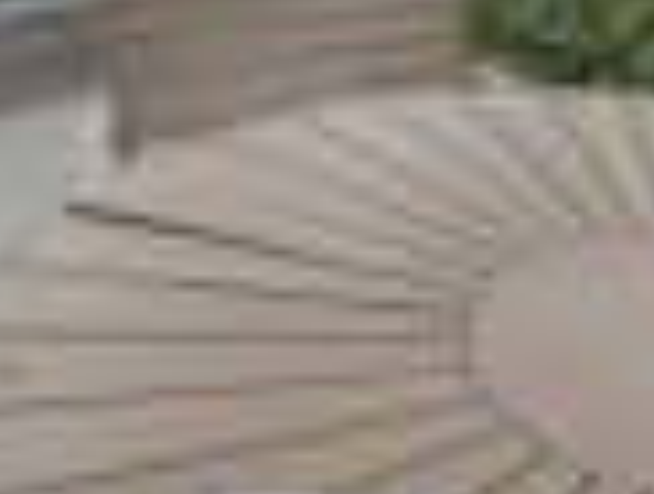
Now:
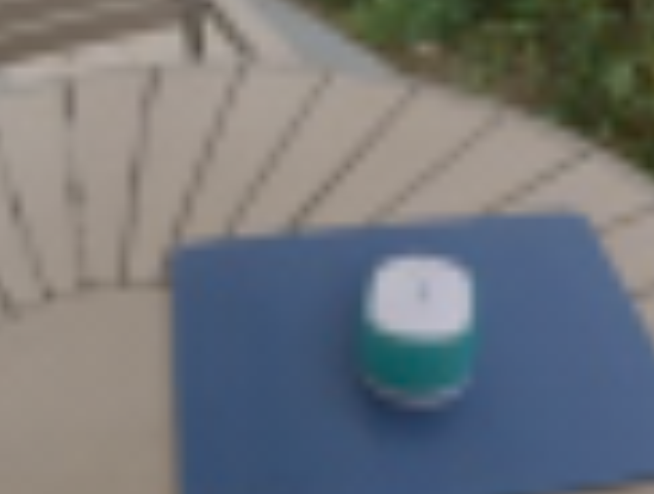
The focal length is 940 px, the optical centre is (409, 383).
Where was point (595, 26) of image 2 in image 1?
out of view
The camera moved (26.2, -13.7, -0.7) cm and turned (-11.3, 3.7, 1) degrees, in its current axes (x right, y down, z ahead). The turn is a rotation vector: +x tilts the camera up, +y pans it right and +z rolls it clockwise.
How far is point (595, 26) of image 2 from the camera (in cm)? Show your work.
In image 1: out of view, so can't triangulate
Depth ~ 186.0 cm
